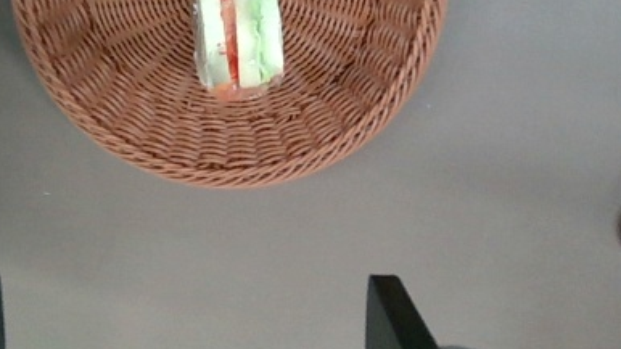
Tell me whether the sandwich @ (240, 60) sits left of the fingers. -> No
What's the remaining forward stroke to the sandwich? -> Approximately 21.3 cm
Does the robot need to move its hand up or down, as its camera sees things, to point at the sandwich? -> Up
